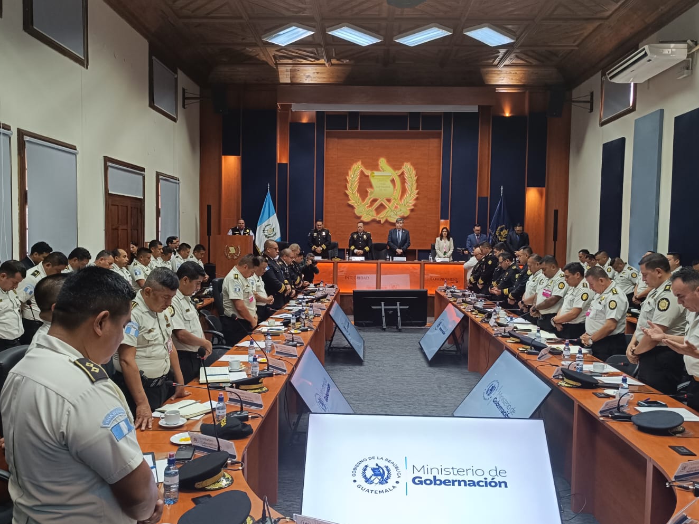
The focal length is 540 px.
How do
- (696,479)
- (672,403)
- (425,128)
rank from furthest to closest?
(425,128)
(672,403)
(696,479)

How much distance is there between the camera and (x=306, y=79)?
11997 mm

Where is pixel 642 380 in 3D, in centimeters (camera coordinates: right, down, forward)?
(220, 90, 405)

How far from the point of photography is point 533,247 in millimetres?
12640

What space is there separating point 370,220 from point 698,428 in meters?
10.9

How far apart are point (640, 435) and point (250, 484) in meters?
1.80

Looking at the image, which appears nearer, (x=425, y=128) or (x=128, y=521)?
(x=128, y=521)

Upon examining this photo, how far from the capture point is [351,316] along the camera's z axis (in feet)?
32.2

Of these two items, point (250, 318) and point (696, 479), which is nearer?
point (696, 479)

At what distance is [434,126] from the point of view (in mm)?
12875

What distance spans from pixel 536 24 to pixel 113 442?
953cm

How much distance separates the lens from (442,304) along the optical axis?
892cm

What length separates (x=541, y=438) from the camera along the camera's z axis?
1992 mm

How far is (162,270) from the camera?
2973 millimetres

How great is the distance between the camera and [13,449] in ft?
3.68

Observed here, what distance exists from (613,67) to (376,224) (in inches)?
240

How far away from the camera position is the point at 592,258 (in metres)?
9.82

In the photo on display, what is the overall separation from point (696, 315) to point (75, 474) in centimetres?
352

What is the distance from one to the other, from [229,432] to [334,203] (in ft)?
36.4

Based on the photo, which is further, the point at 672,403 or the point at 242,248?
the point at 242,248

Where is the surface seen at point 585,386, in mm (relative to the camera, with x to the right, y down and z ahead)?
(1417, 748, 3224)

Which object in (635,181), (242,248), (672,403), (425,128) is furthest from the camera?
(425,128)

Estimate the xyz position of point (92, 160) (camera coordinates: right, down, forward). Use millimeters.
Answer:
(-3393, -1338, 7122)
